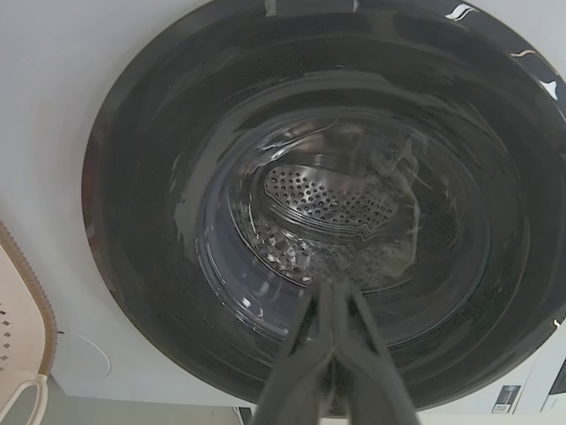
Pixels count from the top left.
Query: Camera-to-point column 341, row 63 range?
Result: 32.0 cm
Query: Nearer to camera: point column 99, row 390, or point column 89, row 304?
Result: Point column 89, row 304
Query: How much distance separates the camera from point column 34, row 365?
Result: 47.4 cm
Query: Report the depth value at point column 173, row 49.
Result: 32.8 cm
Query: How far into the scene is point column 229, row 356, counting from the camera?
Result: 51.2 cm
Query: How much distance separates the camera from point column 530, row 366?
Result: 49.6 cm
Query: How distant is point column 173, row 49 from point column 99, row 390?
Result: 55.1 cm
